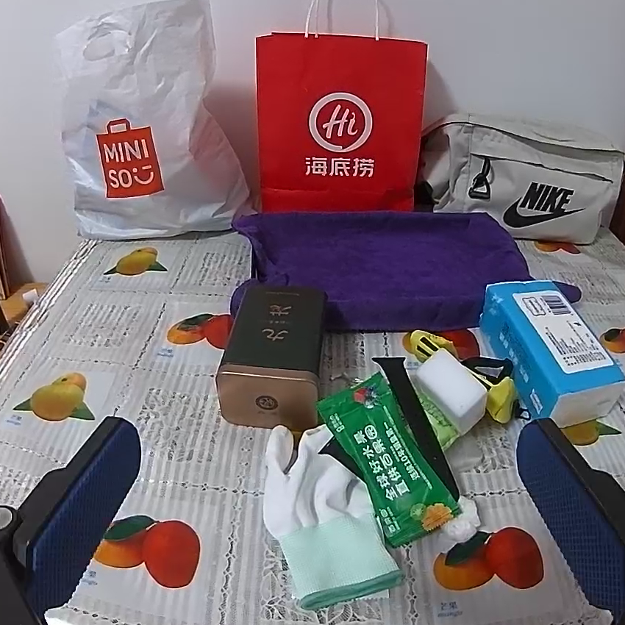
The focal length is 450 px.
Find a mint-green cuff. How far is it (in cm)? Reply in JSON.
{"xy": [339, 559], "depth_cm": 26.1}
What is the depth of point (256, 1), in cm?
57.7
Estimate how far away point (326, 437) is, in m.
0.33
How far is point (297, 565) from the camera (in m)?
0.26
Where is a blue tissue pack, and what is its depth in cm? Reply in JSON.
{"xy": [568, 380], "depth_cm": 34.2}
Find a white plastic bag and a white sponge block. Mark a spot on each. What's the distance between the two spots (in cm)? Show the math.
White plastic bag: at (151, 161), depth ~ 51.3 cm
White sponge block: at (449, 384), depth ~ 31.0 cm
Difference across the image ~ 38.1 cm
Depth difference = 51.3 - 31.0 = 20.3 cm
Distance = sqrt(difference across the image**2 + depth difference**2) = sqrt(38.1**2 + 20.3**2) = 43.2 cm
